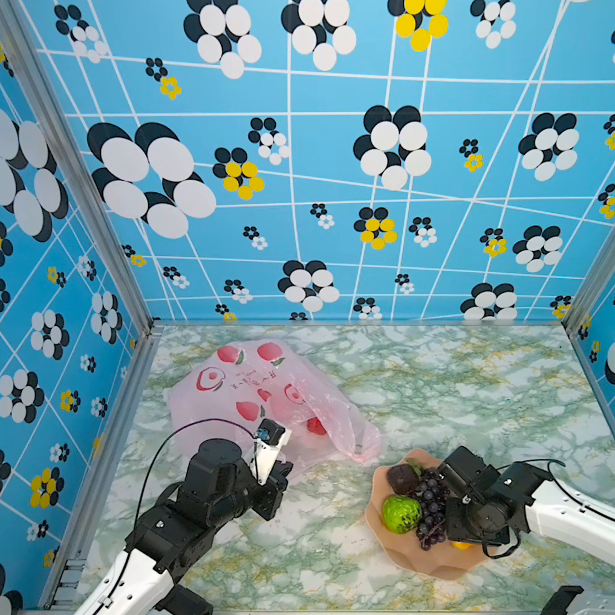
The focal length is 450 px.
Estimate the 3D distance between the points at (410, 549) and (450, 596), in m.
0.101
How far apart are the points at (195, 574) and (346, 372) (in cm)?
55.7
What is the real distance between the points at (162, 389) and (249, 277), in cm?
35.8
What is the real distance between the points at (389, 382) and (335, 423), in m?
0.231
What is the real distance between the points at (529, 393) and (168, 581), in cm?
89.5
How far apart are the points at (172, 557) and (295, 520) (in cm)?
39.8
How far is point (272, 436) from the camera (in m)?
0.652
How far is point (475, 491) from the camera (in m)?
0.651
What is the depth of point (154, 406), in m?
1.061
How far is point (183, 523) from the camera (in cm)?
55.3
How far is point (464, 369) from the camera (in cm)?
113.2
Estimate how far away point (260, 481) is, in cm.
67.0
